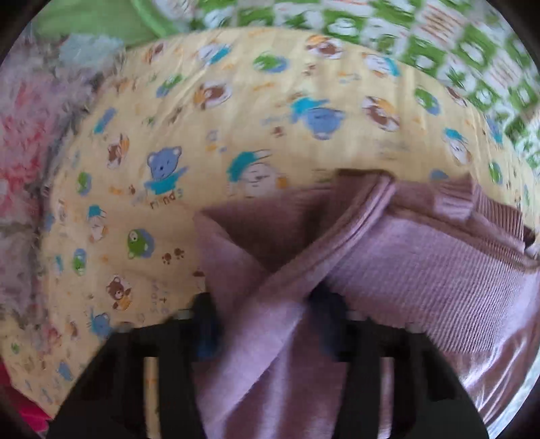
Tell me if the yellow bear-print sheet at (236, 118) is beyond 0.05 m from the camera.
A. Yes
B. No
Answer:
A
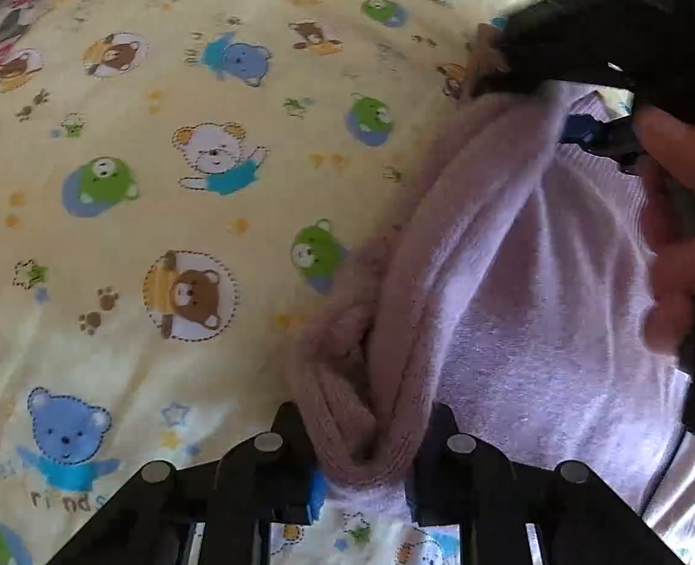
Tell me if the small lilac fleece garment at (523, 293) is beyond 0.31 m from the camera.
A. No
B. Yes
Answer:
A
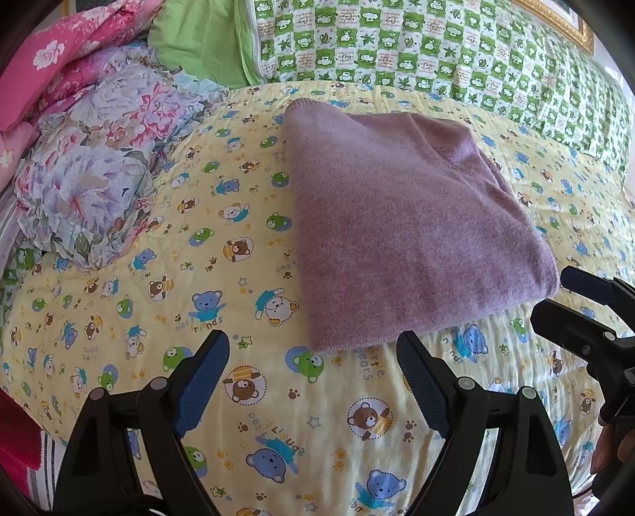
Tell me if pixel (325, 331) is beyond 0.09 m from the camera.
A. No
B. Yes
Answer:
B
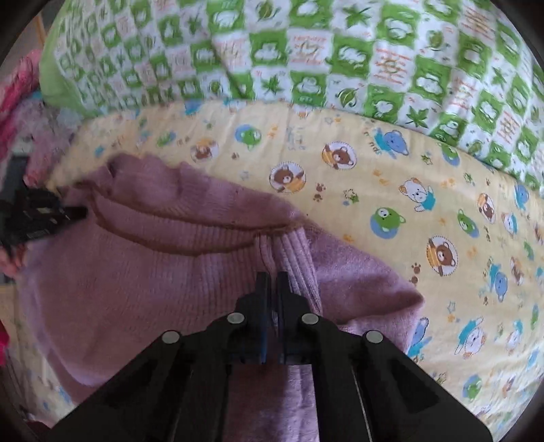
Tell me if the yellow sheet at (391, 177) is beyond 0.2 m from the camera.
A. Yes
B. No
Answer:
B
